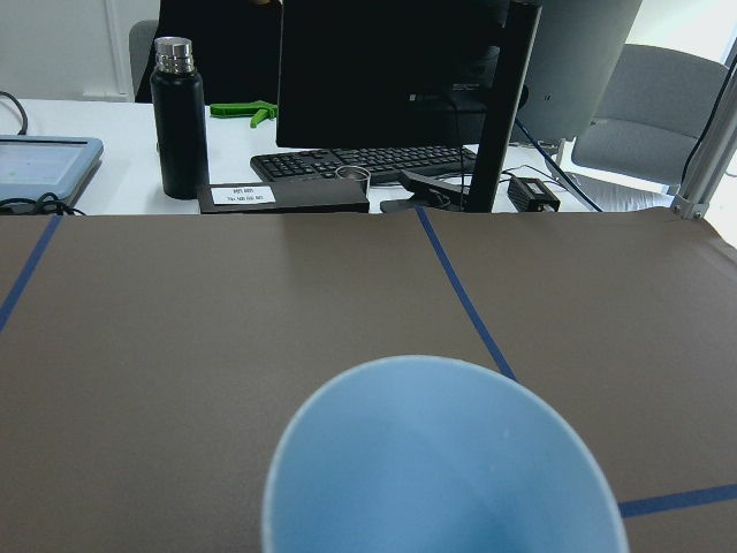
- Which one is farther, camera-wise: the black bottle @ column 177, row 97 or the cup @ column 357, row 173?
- the cup
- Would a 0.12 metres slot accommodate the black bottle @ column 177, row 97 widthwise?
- yes
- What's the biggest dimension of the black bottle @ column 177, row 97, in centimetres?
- 22.4 centimetres
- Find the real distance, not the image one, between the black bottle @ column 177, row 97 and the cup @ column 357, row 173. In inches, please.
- 11.4 inches
